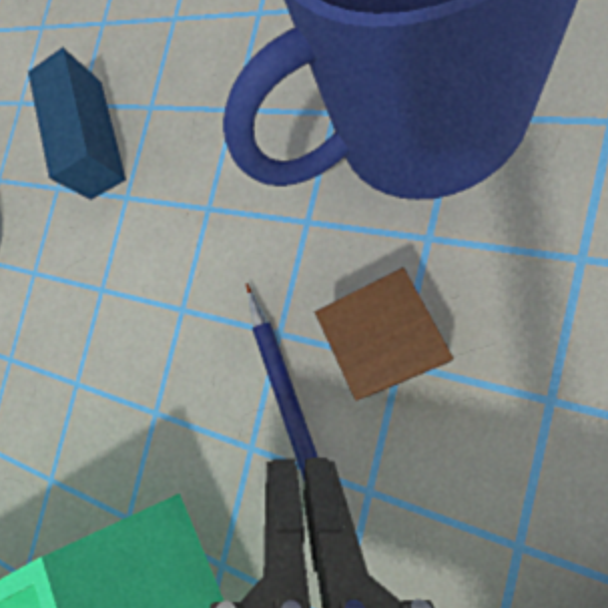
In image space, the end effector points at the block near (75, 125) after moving up.
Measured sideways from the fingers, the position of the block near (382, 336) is 2.8 cm right.
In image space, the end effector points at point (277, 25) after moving up.
